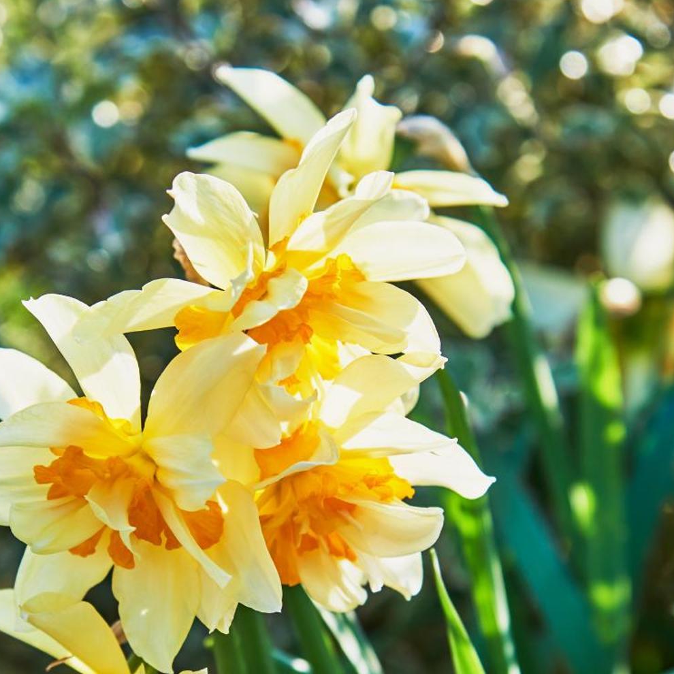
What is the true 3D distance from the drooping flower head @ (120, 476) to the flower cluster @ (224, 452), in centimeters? 2.1 cm
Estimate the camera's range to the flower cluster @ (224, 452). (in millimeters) 385 mm
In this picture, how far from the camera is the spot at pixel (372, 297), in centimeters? 39.0 cm
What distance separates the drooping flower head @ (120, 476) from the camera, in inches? 15.1 in
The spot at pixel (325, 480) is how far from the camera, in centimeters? 38.5 cm
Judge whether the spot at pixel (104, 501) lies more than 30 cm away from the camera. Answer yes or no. yes
